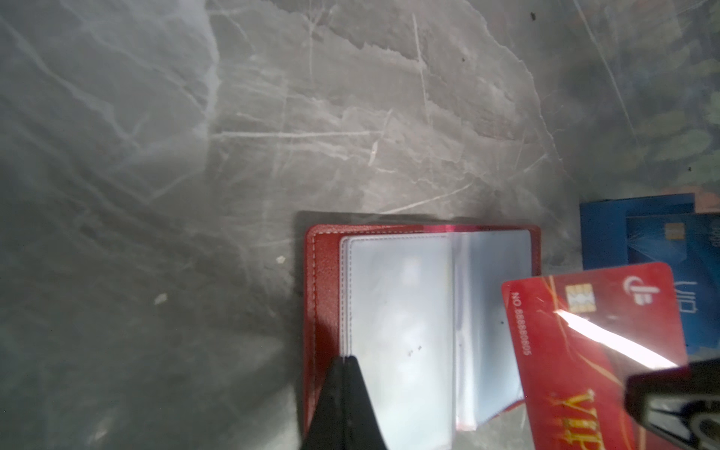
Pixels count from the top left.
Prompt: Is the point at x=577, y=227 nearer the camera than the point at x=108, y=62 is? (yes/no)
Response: No

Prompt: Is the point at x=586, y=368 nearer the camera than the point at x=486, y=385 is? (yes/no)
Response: Yes

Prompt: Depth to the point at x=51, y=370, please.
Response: 6.9 cm

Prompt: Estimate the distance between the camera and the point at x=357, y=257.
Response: 9.8 cm

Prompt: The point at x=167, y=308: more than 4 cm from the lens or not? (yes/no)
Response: Yes

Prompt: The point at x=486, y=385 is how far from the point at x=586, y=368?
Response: 4.6 cm

